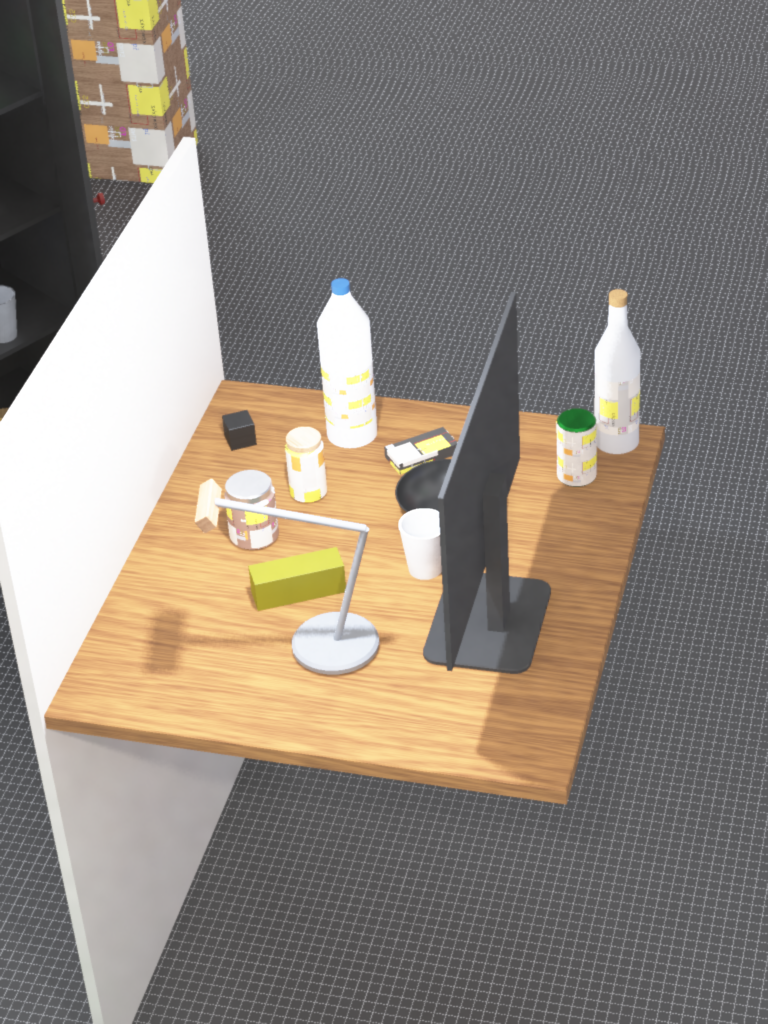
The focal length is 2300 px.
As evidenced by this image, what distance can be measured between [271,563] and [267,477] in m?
0.164

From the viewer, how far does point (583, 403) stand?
5486mm

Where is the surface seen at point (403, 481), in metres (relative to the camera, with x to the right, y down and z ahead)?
(0.033, -0.051, 3.854)

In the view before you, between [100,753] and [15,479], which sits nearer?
[15,479]

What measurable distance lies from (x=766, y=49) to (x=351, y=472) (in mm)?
3381

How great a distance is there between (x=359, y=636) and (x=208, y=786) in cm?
92.1

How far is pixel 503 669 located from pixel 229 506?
1.618 feet

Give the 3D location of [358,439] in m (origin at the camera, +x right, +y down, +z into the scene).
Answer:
(-0.044, -0.126, 3.989)

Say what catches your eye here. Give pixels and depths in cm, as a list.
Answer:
- bottle (347, 369): 389.4 cm
- monitor (484, 531): 346.5 cm

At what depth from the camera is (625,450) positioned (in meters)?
3.939

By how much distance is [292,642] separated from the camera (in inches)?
141.22

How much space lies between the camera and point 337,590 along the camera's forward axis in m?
3.688

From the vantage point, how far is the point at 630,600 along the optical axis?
4.919m

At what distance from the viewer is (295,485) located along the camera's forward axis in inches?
152.00

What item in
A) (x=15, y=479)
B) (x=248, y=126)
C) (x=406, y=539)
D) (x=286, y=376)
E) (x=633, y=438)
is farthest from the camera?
(x=248, y=126)

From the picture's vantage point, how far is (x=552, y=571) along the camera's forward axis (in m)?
3.708

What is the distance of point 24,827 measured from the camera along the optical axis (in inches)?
176.91

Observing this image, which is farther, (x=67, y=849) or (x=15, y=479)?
(x=67, y=849)
